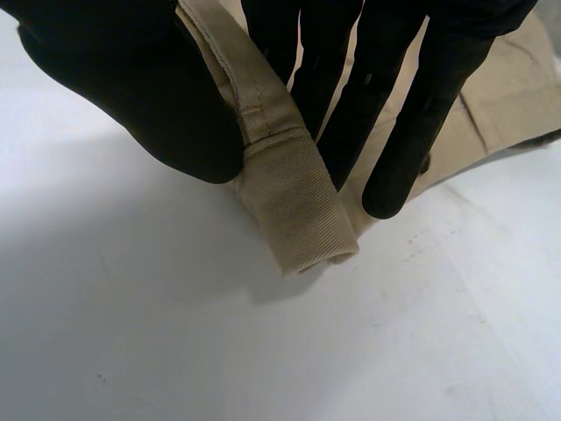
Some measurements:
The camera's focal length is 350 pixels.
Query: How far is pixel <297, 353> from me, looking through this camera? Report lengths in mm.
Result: 125mm
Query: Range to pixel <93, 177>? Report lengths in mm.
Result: 121mm
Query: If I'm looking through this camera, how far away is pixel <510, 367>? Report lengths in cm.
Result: 17.1cm
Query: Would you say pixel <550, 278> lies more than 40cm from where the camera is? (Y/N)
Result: N
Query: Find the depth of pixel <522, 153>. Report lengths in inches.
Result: 11.6in
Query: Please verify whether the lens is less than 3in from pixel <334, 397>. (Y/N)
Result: N
